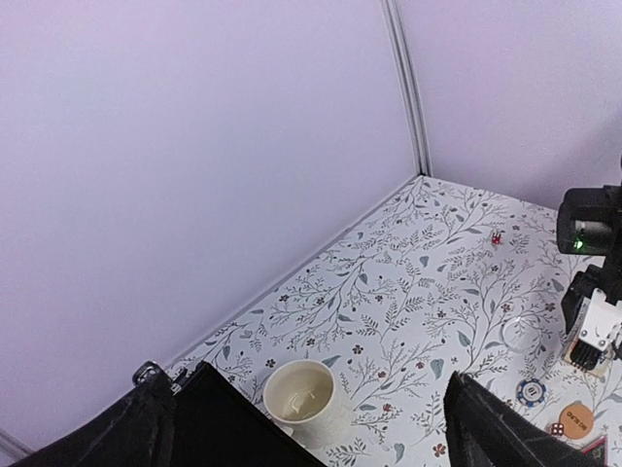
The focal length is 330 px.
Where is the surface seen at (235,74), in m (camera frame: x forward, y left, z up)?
(0.511, 0.122, 0.261)

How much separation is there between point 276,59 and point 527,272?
581 mm

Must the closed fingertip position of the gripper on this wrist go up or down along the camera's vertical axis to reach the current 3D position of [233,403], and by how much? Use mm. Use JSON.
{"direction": "down", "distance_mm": 105}

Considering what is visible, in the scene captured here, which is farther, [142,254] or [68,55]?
[142,254]

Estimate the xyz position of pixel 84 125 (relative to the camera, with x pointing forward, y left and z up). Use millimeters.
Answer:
(390, 325, 151)

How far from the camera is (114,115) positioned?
0.414m

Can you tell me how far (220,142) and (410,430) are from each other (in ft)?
1.694

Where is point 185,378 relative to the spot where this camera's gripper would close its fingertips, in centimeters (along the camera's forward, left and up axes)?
(15.5, 10.5, -7.6)

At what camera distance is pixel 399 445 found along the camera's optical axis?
339 millimetres

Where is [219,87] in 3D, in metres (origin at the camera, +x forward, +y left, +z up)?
(0.501, 0.147, 0.234)

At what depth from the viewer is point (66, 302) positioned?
43.0 centimetres

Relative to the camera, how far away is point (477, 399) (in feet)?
0.240

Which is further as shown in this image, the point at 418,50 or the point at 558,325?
the point at 418,50

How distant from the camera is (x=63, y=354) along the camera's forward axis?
43.8cm

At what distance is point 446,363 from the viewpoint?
41.1 centimetres

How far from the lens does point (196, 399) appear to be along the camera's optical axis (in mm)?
243

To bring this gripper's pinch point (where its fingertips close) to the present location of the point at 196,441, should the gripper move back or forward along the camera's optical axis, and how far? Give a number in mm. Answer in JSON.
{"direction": "forward", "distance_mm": 142}

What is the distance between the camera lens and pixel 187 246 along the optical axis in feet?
1.785

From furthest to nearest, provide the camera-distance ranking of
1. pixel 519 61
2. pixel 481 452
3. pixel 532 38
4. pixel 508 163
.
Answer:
1. pixel 508 163
2. pixel 519 61
3. pixel 532 38
4. pixel 481 452

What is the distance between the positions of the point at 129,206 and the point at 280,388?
1.144 ft

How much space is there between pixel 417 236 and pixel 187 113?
0.492 metres

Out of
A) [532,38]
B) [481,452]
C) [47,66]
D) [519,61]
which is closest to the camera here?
[481,452]

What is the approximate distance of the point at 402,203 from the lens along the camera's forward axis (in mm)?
763

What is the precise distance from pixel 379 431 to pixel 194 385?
0.254 m

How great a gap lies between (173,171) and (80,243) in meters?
0.190

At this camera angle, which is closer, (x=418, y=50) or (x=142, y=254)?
(x=142, y=254)

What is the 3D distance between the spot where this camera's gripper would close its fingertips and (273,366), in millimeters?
441
